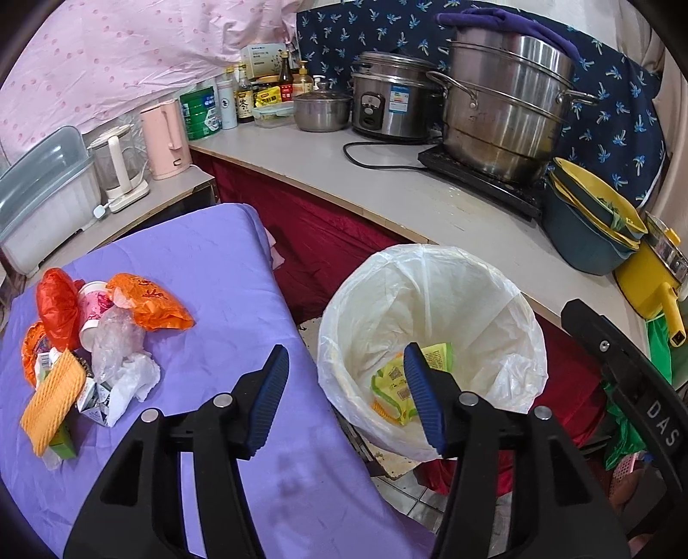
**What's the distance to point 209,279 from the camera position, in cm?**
33.6 centimeters or so.

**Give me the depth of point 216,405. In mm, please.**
Point 216,405 sits about 68 millimeters away.

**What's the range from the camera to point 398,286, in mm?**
Close to 369 millimeters.

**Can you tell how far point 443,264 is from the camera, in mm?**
Point 443,264 sits about 342 millimeters away.

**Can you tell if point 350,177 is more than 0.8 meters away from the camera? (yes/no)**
No

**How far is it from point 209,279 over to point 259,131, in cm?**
Around 62.6 centimeters.

